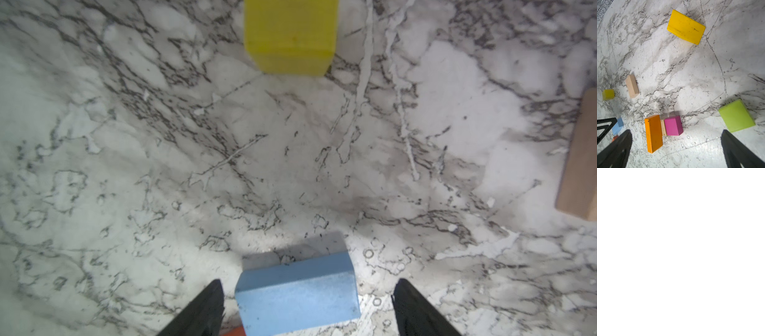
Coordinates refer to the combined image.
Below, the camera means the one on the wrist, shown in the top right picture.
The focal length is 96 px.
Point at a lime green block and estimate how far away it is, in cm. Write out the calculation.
Position in the image: (736, 115)
Endpoints: (725, 123), (747, 110)
Span in pixels = √((747 - 725)² + (123 - 110)²) = 26 px
True span ≈ 3.1 cm
Distance = focal length · true span / span in pixels = 96 · 3.1 / 26 = 11.4 cm
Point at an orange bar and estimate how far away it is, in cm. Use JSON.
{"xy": [653, 133], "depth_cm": 18.0}
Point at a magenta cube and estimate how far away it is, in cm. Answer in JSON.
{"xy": [673, 125], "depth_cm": 17.7}
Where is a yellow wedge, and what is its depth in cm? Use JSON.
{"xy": [686, 27], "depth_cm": 15.3}
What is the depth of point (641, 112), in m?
0.26
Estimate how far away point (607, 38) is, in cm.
40.9
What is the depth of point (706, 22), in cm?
15.6
